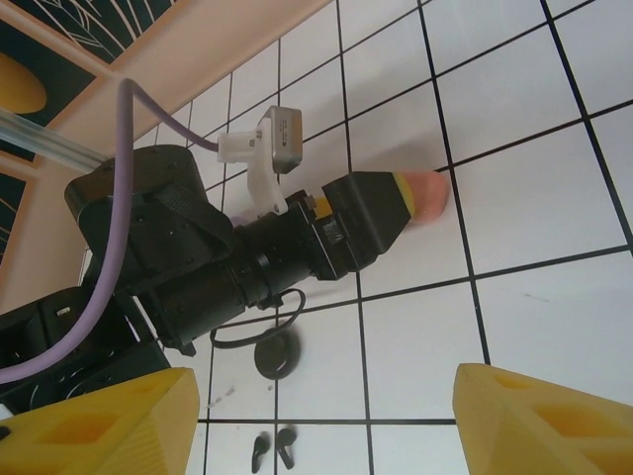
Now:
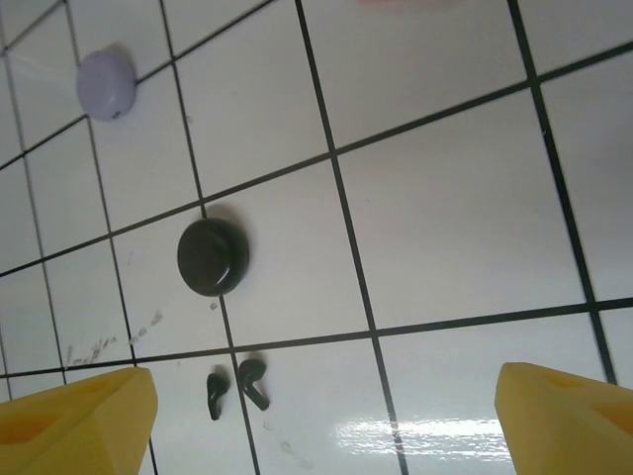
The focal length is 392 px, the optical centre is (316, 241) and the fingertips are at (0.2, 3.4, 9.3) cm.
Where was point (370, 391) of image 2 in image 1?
[360, 467]
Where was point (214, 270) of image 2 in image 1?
[275, 362]
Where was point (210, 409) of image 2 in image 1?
[252, 462]
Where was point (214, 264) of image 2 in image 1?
[276, 358]
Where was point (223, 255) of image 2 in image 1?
[283, 352]
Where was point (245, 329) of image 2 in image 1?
[288, 407]
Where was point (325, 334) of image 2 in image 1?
[337, 418]
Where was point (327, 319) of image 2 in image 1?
[340, 407]
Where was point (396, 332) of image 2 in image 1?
[382, 422]
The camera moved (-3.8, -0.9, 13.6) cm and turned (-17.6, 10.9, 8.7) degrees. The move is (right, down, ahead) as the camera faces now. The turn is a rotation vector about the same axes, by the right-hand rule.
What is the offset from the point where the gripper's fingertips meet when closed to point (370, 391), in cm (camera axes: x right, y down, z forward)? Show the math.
In image 1: (360, 467)
Lens distortion: small
With the camera's turn undone = (360, 467) rotated by (17.6, -10.9, -8.7) degrees = (305, 323)
Parallax in y = 323 − 391 = -68 px
Pixels from centre = 323 − 241 = 82 px
Depth = (focal length × move down − pixels from centre × move ahead) / parallax = (392 × (-0.9) − 82 × 13.6) / (-68) = (-352.8 − 1115.2) / (-68) = -1468 / (-68) = 21.6 cm
Right of the camera = (x − centre x) × depth / focal length = (370 − 316) × 21.6 / 392 = 3.0 cm
Down from the camera = (y − centre y) × depth / focal length = (391 − 241) × 21.6 / 392 = 8.3 cm
From the fingertips = (right, down, depth) − fingertips = (3.0, 8.3, 21.6) − (0.2, 3.4, 9.3) = (2.8, 4.9, 12.3) cm
If I closed now, would that point be between the fingertips? no
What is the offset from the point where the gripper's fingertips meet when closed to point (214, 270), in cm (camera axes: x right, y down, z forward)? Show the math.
In image 1: (275, 362)
Lens distortion: small
With the camera's turn undone = (275, 362) rotated by (17.6, -10.9, -8.7) degrees = (211, 250)
Parallax in y = 250 − 270 = -20 px
Pixels from centre = 250 − 241 = 9 px
Depth = (focal length × move down − pixels from centre × move ahead) / parallax = (392 × (-0.9) − 9 × 13.6) / (-20) = (-352.8 − 122.4) / (-20) = -475.2 / (-20) = 23.8 cm
Right of the camera = (x − centre x) × depth / focal length = (214 − 316) × 23.8 / 392 = -6.2 cm
Down from the camera = (y − centre y) × depth / focal length = (270 − 241) × 23.8 / 392 = 1.8 cm
From the fingertips = (right, down, depth) − fingertips = (-6.2, 1.8, 23.8) − (0.2, 3.4, 9.3) = (-6.4, -1.6, 14.5) cm
If I closed now, would that point be between the fingertips? no
